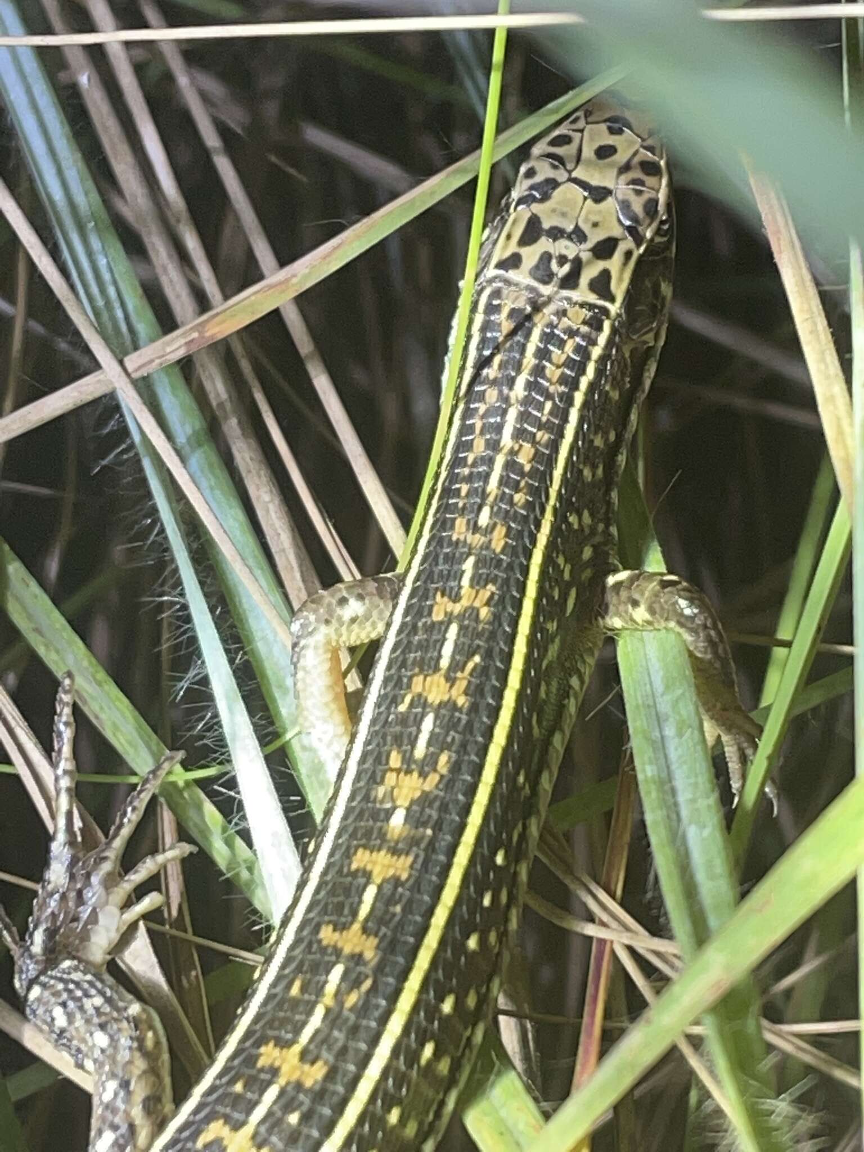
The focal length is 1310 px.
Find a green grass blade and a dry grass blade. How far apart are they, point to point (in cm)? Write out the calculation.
Green grass blade: pixel (794, 673), depth ~ 13.0 cm
Dry grass blade: pixel (810, 331), depth ~ 12.7 cm
Gap across the image ~ 3.3 cm
Depth gap = 13.0 - 12.7 = 0.3 cm
Distance = sqrt(gap across the image**2 + depth gap**2) = sqrt(3.3**2 + 0.3**2) = 3.3 cm
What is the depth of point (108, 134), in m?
0.157
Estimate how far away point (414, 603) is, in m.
0.135
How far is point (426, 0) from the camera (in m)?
0.150
